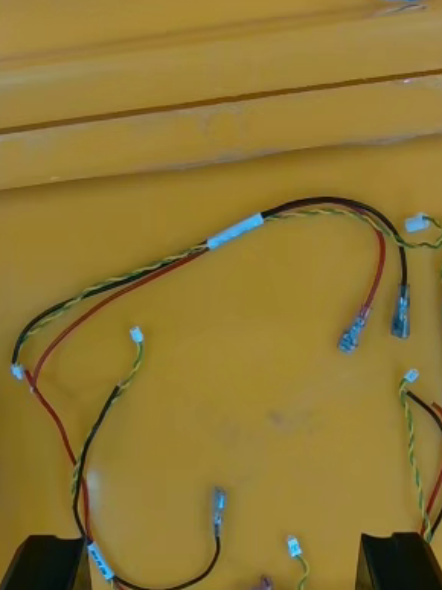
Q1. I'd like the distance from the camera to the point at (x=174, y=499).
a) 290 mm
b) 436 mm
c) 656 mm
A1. a)

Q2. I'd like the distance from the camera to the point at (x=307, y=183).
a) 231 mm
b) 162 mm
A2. a)

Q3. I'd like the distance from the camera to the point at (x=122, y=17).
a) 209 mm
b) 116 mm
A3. a)

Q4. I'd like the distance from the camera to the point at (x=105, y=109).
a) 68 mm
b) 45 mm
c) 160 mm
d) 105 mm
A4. c)

